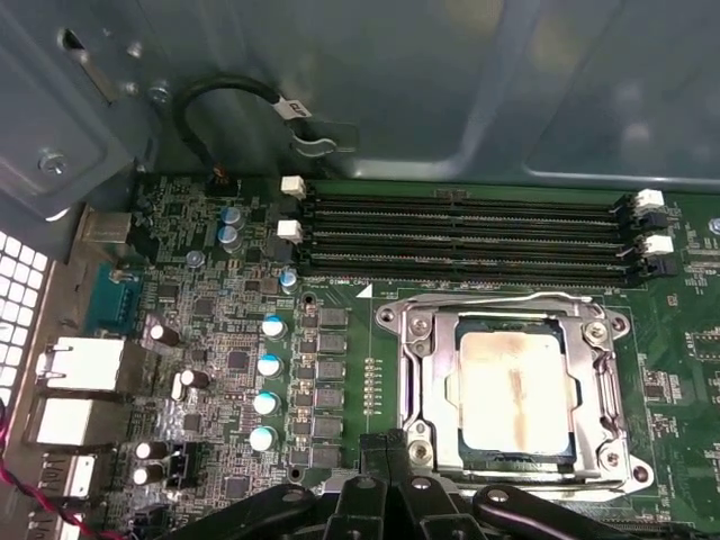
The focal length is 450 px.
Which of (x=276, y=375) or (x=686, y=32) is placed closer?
(x=686, y=32)

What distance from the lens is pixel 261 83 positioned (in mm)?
151

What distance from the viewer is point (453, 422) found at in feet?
0.529

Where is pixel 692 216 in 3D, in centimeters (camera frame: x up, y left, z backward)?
(2.6, -14.9, -19.7)

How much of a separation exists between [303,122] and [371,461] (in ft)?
0.403

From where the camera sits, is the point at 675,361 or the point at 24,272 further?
the point at 675,361

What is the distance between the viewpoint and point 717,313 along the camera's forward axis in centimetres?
18.3

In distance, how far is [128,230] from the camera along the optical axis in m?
0.166

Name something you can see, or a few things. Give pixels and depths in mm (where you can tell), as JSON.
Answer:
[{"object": "cpu cover", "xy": [601, 381], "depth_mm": 168}, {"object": "thin wire lever", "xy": [495, 300]}]

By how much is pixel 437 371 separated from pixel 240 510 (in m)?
0.092

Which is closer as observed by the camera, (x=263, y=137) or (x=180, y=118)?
(x=180, y=118)

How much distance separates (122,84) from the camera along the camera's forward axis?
137mm

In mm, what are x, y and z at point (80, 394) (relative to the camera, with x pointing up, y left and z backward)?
(-40, 92, -146)

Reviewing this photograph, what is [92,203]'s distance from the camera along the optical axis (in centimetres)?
16.7

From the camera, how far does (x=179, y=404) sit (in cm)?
16.9

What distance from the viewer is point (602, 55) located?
0.439 ft

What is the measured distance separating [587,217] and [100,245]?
199mm

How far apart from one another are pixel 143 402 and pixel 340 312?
3.25 inches
